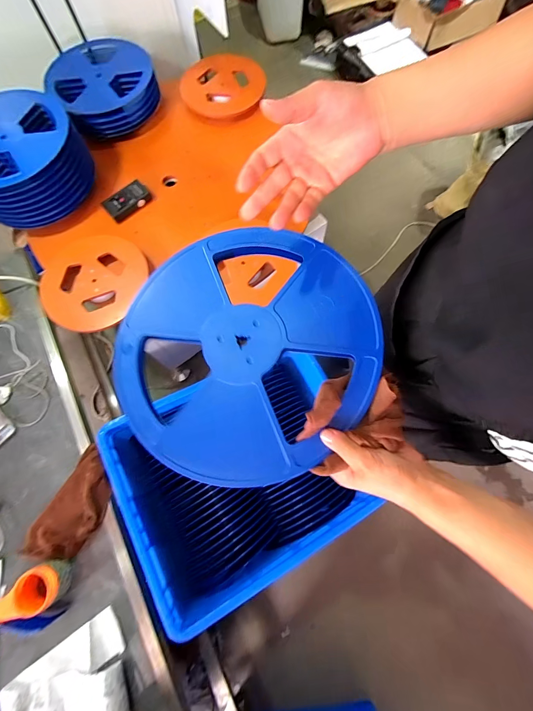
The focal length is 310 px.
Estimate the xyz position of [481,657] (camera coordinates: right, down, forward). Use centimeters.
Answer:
(80.6, 113.2, 116.7)

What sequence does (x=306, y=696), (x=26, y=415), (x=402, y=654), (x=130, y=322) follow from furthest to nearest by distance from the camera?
(x=402, y=654) → (x=306, y=696) → (x=26, y=415) → (x=130, y=322)

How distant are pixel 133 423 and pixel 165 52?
1625 mm

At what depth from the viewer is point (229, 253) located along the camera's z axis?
0.426 m

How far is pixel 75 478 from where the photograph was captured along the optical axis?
2.395 ft

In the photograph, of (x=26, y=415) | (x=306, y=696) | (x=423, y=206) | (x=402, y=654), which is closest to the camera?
(x=26, y=415)

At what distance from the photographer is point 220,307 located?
40.3 cm

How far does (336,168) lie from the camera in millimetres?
323

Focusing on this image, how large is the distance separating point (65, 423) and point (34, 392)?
0.115 meters

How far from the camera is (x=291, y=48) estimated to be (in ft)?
6.057

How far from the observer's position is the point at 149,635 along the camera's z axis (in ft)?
2.197

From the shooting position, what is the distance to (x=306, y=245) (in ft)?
1.329

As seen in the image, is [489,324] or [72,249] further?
[72,249]

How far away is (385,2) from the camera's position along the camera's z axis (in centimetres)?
169.7

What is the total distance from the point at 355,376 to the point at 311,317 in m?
0.086

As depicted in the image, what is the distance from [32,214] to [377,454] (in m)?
1.047

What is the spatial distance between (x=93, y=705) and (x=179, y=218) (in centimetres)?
110.5

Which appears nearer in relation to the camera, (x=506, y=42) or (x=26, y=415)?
(x=506, y=42)

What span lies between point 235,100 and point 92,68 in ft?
1.438

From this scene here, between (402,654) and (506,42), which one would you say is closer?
(506,42)

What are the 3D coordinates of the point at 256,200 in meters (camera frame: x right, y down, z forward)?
(-0.011, -0.165, 0.331)

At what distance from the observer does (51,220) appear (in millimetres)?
894

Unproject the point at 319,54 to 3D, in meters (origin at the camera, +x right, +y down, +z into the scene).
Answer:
(0.306, -1.750, 1.810)
